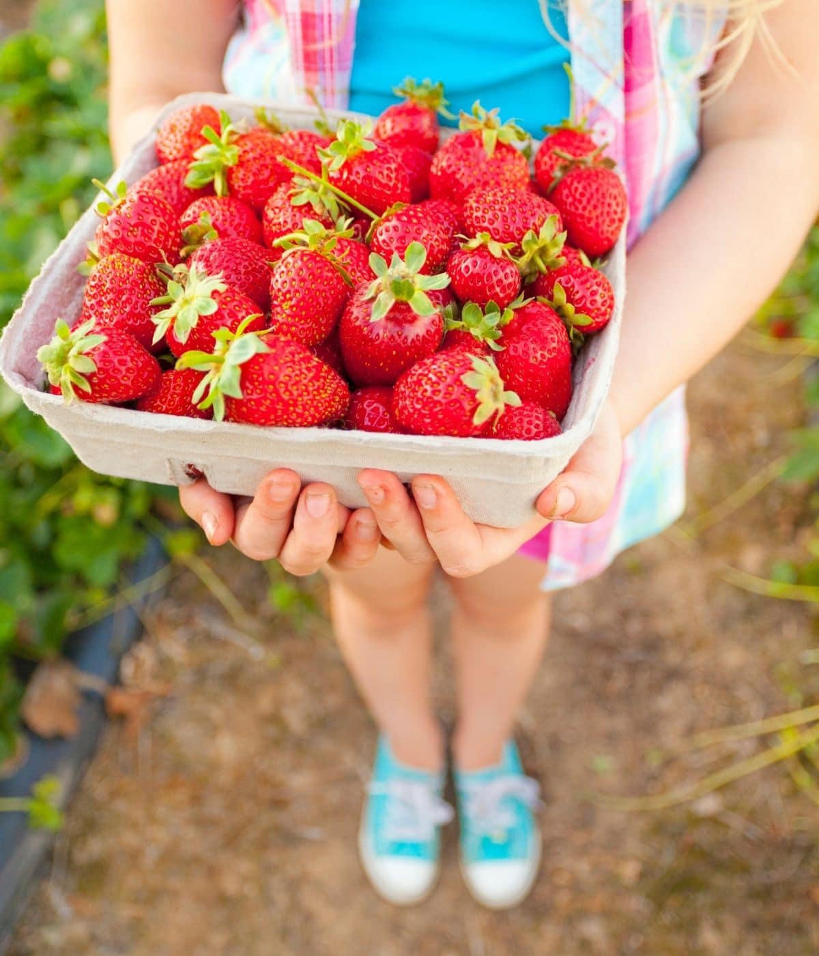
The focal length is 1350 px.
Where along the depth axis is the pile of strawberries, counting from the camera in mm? 411mm
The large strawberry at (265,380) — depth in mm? 378mm
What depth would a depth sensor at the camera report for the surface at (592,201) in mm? 425mm
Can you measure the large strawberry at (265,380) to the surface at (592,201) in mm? 124mm
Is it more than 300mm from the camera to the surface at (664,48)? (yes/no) yes
